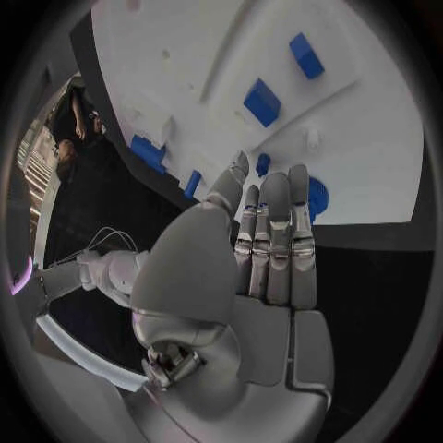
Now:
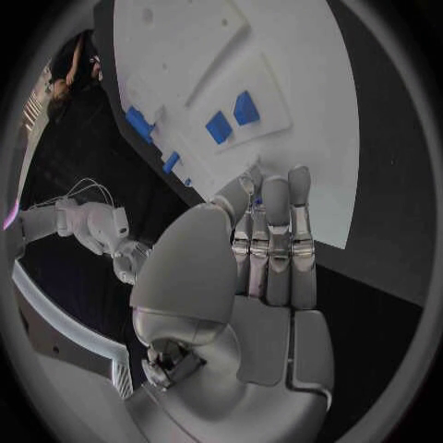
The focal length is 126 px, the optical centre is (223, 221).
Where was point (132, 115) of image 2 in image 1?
[138, 145]
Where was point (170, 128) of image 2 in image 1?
[184, 143]
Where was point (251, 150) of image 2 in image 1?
[307, 129]
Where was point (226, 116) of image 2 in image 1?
[269, 84]
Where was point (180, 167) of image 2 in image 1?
[203, 188]
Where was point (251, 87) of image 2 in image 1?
[303, 28]
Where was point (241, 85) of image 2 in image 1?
[287, 29]
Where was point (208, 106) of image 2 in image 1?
[236, 81]
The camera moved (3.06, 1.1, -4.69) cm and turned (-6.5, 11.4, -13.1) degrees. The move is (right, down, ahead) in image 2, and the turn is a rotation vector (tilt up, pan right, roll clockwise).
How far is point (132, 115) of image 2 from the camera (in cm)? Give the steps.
Same point in image 1: (138, 145)
Lens distortion: too large to triangulate
Depth by eye: about 17.0 cm
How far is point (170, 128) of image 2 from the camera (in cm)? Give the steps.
Same point in image 1: (184, 143)
Lens distortion: too large to triangulate
Depth by eye: about 17.6 cm
